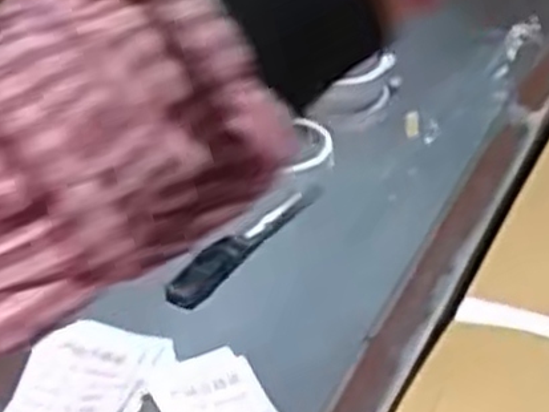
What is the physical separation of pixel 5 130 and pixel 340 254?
0.622 metres

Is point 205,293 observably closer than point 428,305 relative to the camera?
No

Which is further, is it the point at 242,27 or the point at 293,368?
the point at 293,368

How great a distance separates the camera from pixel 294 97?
349mm

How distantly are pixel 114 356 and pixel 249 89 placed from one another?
50.2 centimetres

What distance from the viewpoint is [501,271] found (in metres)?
0.775

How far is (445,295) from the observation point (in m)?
0.725

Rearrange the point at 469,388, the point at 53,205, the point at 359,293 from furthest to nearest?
1. the point at 359,293
2. the point at 469,388
3. the point at 53,205

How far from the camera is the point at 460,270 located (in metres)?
0.743

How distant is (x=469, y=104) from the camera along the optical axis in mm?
1094

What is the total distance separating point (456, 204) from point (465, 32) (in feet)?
1.405

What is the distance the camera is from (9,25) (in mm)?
325

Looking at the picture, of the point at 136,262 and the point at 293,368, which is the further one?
the point at 293,368

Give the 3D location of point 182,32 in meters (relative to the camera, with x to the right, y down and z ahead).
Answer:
(-0.027, -0.051, 0.305)

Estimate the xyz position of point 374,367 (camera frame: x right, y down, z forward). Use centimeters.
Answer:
(6.5, 10.5, 67.0)

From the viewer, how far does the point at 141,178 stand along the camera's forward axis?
0.314 meters

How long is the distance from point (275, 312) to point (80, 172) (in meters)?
0.576

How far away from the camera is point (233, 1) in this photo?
12.40 inches

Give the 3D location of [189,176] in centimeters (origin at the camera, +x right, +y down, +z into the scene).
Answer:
(-2.7, -1.0, 33.2)

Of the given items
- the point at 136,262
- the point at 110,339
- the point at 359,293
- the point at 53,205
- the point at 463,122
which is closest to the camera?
the point at 53,205

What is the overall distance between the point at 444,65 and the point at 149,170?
0.866 m

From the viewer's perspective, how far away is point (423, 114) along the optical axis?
1.069 m

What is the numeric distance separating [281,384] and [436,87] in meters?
0.410
